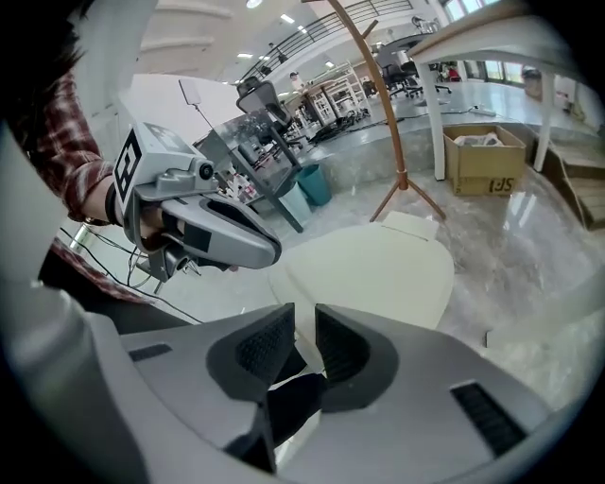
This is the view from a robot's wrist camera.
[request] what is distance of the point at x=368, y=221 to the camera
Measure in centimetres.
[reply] ~83 centimetres
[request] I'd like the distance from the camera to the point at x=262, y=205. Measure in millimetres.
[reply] ~1765 millimetres
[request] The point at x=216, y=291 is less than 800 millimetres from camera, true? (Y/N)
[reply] N
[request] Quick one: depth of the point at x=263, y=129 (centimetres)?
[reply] ~83 centimetres
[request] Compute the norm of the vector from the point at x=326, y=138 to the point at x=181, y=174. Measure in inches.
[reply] ~71 inches
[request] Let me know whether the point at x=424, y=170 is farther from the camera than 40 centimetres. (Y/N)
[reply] Y
